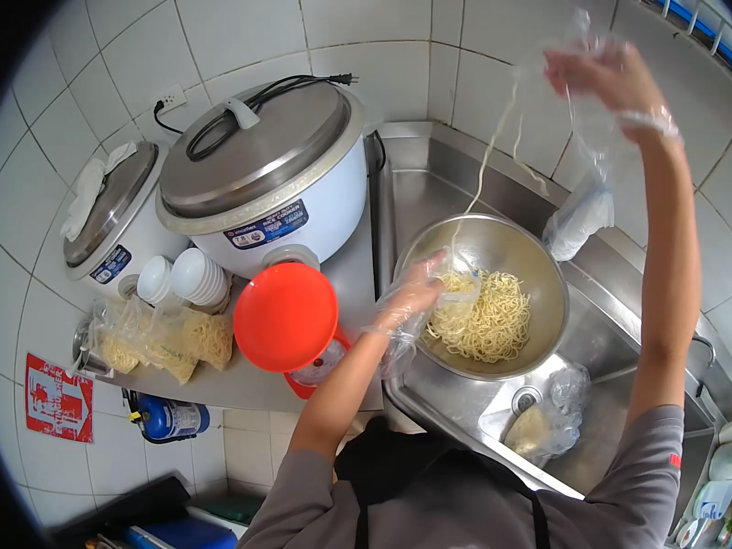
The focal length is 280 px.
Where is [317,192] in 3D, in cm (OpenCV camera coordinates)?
(-8.7, -14.2, 47.2)

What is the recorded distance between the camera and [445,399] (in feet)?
1.71

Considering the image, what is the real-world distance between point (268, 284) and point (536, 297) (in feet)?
1.81

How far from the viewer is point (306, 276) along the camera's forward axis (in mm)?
393

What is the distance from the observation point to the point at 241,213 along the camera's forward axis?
35.8 cm

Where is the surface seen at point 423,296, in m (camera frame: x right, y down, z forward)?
(0.080, 0.031, 0.385)

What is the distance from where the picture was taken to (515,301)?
21.92 inches

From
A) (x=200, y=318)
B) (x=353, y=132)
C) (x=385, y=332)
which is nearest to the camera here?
(x=385, y=332)

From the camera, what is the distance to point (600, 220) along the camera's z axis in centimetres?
38.7

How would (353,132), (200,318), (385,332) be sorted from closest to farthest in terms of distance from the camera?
(385,332), (353,132), (200,318)

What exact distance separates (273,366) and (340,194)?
0.33m

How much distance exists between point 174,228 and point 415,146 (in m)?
0.66

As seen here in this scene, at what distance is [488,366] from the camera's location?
504 millimetres

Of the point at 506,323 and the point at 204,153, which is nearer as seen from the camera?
the point at 204,153

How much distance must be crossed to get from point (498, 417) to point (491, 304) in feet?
1.57

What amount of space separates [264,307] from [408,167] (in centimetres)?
62.9

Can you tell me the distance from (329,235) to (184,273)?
0.34 meters

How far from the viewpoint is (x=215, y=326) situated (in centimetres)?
50.9

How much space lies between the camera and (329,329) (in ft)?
1.25

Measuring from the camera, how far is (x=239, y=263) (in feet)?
1.88

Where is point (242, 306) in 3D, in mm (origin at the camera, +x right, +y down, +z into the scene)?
(-183, 46, 384)
